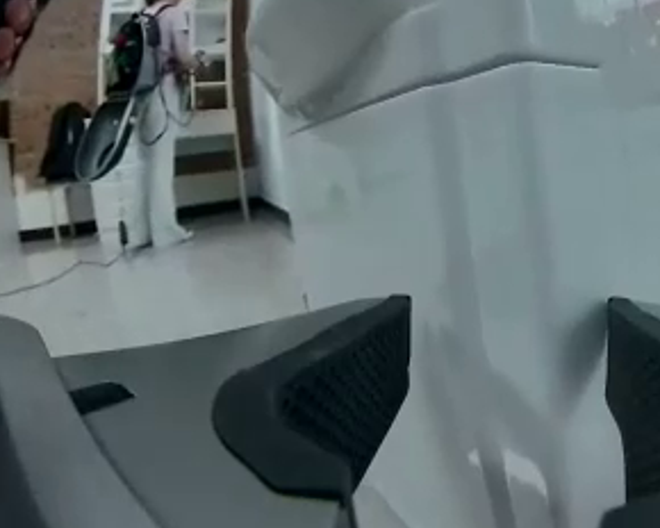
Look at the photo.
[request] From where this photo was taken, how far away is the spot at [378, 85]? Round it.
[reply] 11 cm.
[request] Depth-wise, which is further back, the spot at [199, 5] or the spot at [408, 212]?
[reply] The spot at [199, 5].
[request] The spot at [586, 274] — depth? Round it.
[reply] 8 cm.
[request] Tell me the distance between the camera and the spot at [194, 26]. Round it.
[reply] 245 cm.
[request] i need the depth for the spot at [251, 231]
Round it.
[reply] 212 cm.
